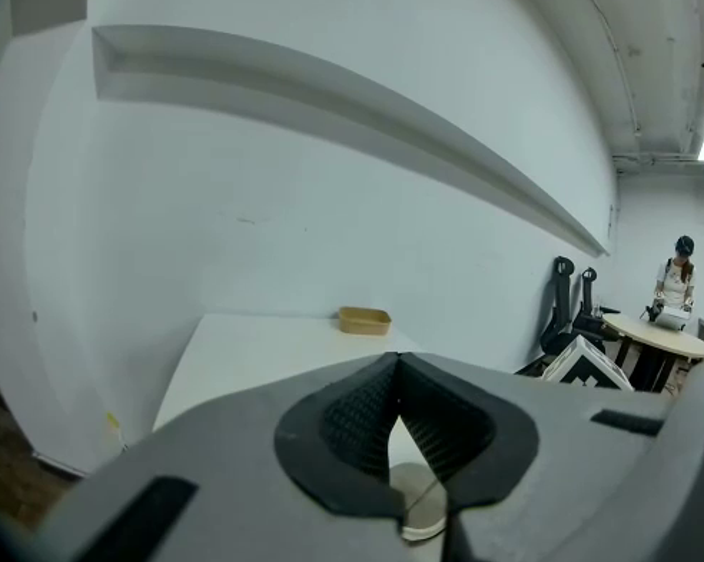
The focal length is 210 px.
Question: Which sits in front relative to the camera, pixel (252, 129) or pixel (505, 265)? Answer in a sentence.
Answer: That would be pixel (252, 129).

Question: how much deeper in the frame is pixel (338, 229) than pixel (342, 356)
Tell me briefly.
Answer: Close to 14 cm.

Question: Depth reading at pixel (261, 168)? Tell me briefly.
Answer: Roughly 58 cm.

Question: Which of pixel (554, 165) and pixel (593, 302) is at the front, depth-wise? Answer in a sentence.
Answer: Pixel (554, 165) is closer to the camera.

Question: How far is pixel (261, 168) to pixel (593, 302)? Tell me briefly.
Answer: Estimated: 410 cm.

